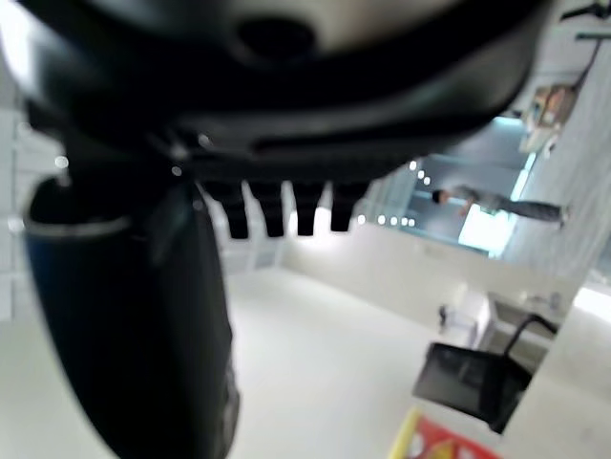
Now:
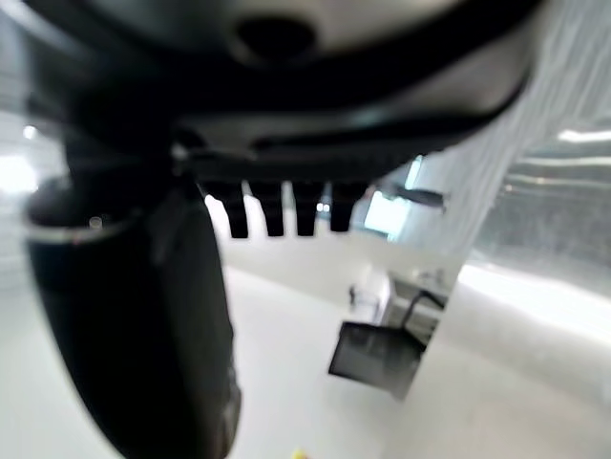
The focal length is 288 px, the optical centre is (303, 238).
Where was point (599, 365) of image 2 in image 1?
out of view
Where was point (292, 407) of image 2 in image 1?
[379, 418]
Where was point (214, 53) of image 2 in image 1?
on the gripper
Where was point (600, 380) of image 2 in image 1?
out of view
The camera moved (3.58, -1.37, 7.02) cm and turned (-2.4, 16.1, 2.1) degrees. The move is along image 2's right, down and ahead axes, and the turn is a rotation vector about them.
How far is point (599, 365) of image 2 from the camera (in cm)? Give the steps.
Match in image 1: out of view, so can't triangulate
Estimated depth ≈ 25.5 cm
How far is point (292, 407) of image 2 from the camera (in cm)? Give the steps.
Match in image 1: (379, 418)
Lens distortion: small
With the camera's turn undone = (379, 418) rotated by (2.4, -16.1, -2.1) degrees = (301, 394)
Parallax in y = 394 − 407 = -13 px
Pixels from centre = 394 − 238 = 156 px
Depth = (focal length × move down − pixels from centre × move ahead) ÷ parallax = (288 × (-1.37) − 156 × 7.02) ÷ (-13) = (-394.56 − 1095.12) ÷ (-13) = -1489.68 ÷ (-13) = 114.6 cm
